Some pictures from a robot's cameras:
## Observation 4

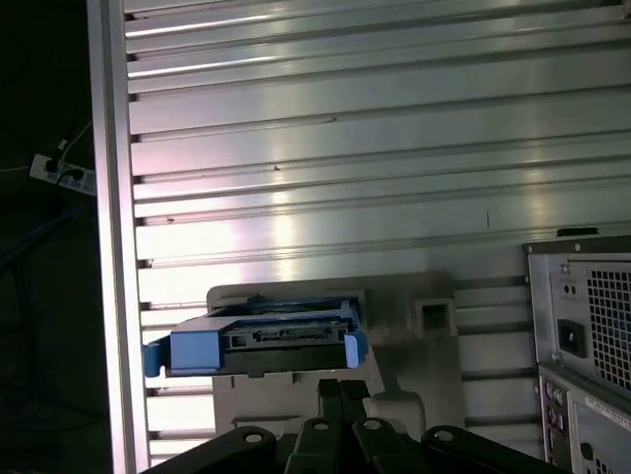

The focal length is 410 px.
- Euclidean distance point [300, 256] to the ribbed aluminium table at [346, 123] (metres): 0.128
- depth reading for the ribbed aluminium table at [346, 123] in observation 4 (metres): 0.374
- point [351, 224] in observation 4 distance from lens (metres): 0.370
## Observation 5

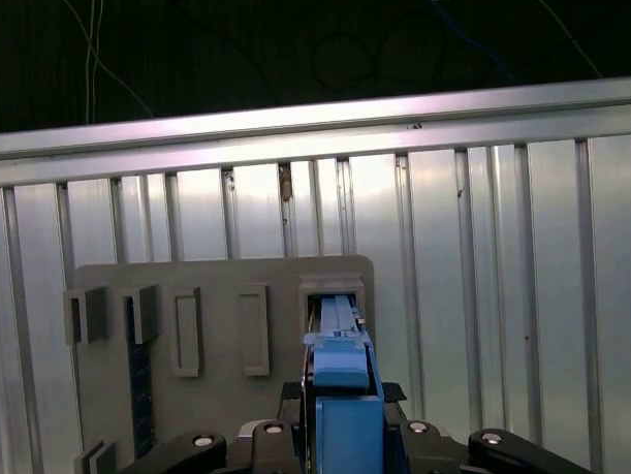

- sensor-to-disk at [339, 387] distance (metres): 0.130
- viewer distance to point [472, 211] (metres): 0.278
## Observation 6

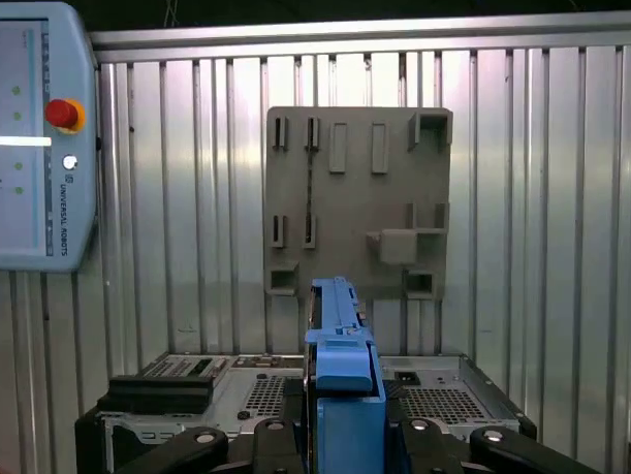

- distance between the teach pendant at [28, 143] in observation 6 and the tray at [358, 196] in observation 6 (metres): 0.378
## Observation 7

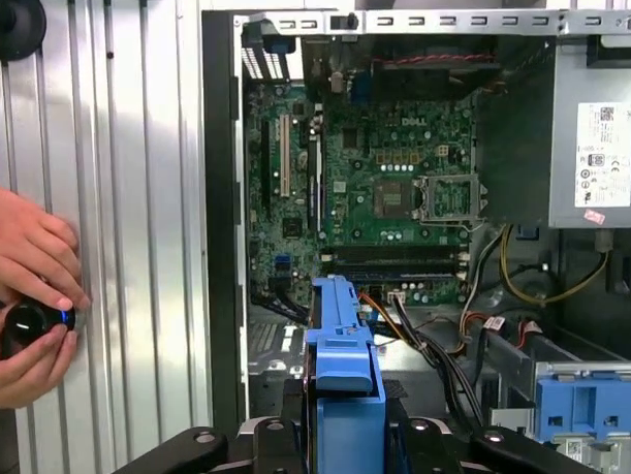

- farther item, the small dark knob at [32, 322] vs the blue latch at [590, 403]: small dark knob
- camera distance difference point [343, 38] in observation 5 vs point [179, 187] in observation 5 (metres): 0.727
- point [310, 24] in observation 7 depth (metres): 0.286
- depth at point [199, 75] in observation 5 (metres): 1.044
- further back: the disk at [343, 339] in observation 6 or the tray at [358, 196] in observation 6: tray
